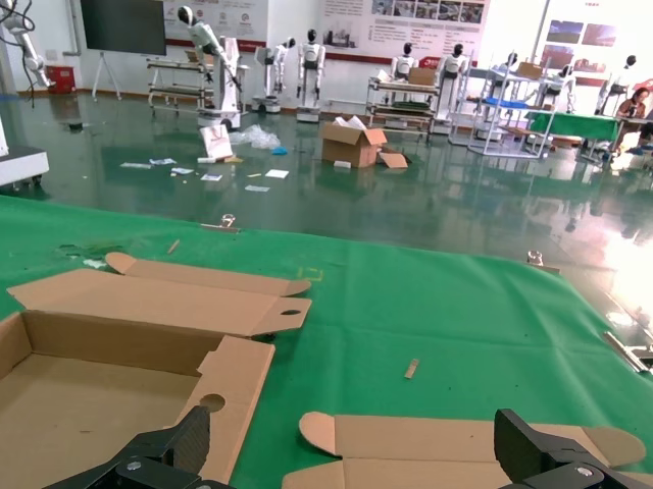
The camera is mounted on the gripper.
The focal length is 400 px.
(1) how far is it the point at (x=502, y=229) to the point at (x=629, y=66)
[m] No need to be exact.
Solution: About 3.5 metres
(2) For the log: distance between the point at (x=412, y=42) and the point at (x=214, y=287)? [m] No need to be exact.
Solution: About 5.7 metres
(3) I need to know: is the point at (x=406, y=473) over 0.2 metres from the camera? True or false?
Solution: True
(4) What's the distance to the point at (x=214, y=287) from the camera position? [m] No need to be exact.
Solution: About 0.6 metres
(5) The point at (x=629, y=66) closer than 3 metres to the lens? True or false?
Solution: False
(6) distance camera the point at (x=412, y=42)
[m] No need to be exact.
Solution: About 5.4 metres
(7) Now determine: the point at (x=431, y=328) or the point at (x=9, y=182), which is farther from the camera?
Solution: The point at (x=9, y=182)
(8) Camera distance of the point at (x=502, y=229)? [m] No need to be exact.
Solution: About 3.0 metres
